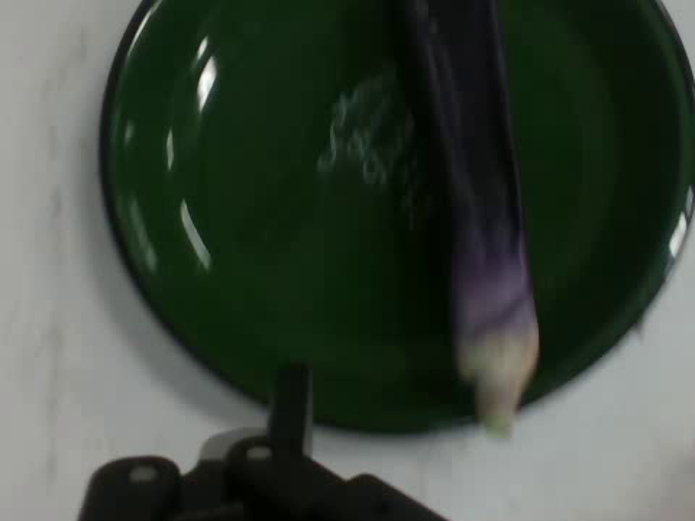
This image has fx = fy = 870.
camera-to-green plate at (187, 259) distance = 33.8 centimeters
the spot at (16, 433) distance from lens = 33.9 centimeters
measured depth of the spot at (519, 456) = 32.7 centimeters
the eggplant at (466, 174) range from camera = 31.5 centimeters
